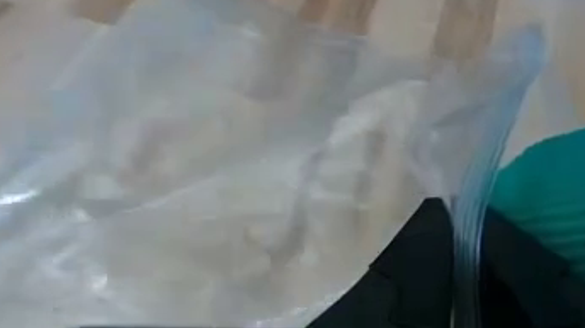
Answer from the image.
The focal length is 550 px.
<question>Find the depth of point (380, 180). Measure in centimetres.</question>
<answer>34.7 cm.</answer>
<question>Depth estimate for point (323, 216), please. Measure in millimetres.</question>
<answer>333 mm.</answer>
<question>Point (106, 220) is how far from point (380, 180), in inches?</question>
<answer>6.3 in.</answer>
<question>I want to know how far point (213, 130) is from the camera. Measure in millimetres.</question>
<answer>364 mm.</answer>
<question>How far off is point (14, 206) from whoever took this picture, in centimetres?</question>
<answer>33.4 cm.</answer>
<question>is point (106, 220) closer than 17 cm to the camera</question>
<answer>No.</answer>
